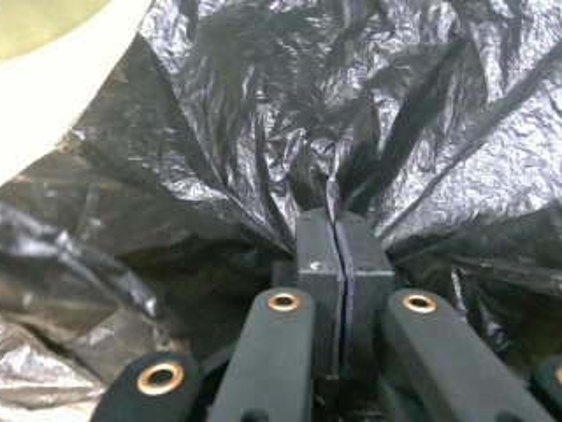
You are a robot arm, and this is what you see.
How much distance separates the camera from the surface at x=125, y=164? -> 5.1 inches
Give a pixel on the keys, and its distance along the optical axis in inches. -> not in view
depth of the surface at x=422, y=343 -> 2.4 inches
At which pixel can you see the bag, and how far away, in inches? -> x=269, y=87, 5.7 inches
